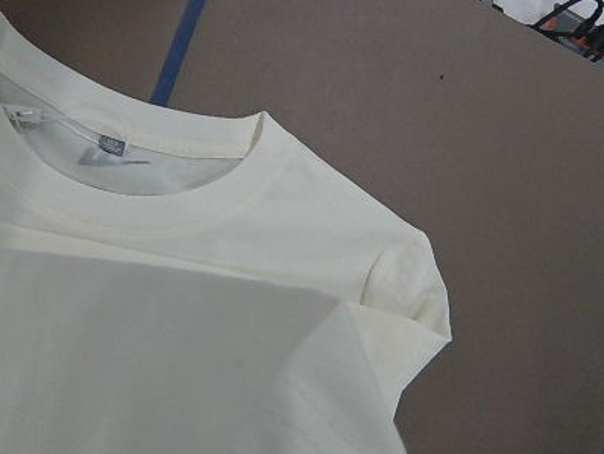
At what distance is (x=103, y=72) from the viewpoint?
0.425 m

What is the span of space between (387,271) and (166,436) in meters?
0.215

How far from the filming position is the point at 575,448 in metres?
0.517

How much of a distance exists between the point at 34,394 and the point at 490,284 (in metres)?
0.319

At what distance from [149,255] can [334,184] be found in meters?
0.130

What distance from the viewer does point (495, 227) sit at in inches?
20.39

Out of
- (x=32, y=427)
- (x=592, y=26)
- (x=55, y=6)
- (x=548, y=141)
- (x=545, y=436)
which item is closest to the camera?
(x=32, y=427)

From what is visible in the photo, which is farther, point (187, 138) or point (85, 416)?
point (187, 138)

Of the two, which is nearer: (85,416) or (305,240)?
(85,416)

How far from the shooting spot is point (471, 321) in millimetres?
499

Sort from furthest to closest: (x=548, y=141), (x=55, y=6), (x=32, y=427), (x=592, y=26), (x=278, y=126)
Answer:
(x=592, y=26) > (x=548, y=141) > (x=278, y=126) > (x=55, y=6) > (x=32, y=427)

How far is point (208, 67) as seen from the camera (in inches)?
17.70

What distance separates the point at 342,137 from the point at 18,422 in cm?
26.5

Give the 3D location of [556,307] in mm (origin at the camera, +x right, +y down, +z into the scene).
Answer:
(193, 62, 529)

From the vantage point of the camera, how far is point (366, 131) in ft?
1.599

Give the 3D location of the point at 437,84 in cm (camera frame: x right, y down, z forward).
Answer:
(10.1, -10.6, 51.6)

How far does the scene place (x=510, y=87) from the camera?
54.2 cm

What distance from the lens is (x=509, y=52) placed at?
0.546 meters

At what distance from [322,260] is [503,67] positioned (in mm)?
221

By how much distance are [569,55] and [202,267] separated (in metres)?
0.358

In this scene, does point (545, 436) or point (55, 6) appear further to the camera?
point (545, 436)

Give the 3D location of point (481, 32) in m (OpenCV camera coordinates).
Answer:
(0.141, -0.153, 0.538)

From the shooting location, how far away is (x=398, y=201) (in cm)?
49.0
